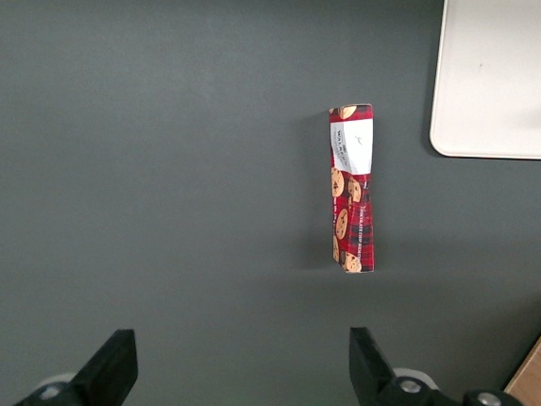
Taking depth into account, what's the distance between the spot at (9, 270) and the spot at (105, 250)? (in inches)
6.9 inches

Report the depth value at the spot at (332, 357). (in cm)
64.0 centimeters

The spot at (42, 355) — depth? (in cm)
64.9 centimeters

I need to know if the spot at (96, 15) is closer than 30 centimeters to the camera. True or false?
false

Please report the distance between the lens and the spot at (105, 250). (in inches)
24.1 inches

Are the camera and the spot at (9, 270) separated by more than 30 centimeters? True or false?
true

